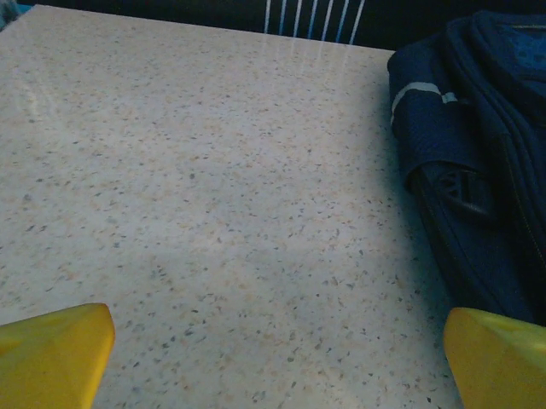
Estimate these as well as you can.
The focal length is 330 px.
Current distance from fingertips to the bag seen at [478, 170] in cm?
Approximately 16.6 cm.
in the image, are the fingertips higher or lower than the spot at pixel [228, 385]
Higher.
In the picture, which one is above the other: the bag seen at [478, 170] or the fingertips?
The bag seen at [478, 170].
